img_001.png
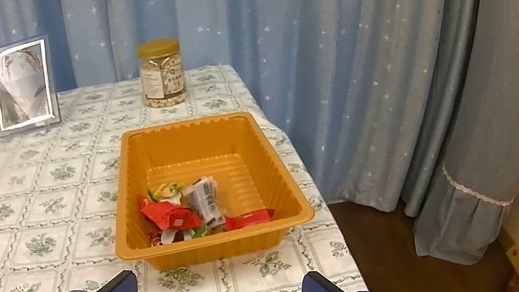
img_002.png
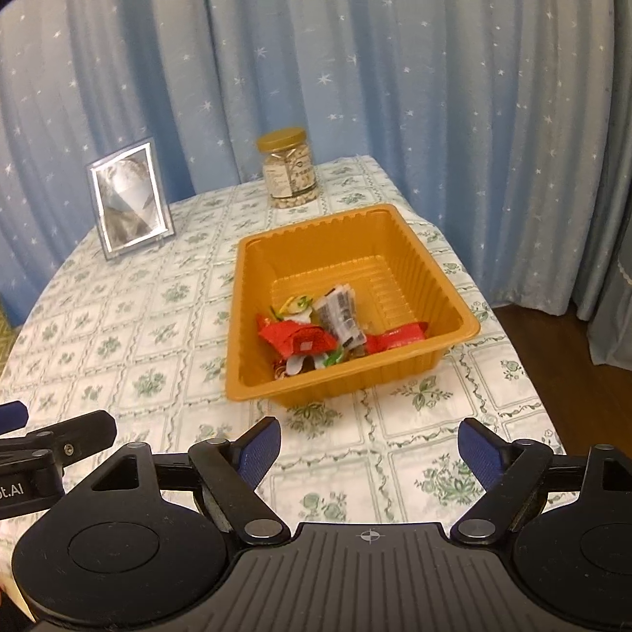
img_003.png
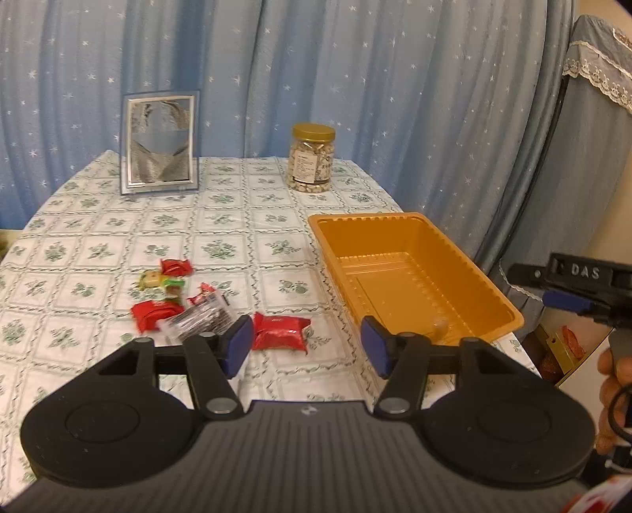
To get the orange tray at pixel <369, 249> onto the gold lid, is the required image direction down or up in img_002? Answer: up
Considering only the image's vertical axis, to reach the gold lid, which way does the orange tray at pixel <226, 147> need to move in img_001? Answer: up
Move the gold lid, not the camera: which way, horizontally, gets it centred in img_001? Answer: right
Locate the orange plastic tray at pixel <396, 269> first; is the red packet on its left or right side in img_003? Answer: left
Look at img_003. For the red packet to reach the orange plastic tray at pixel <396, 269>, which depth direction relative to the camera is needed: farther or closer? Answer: farther
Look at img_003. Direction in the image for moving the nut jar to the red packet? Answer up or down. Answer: down
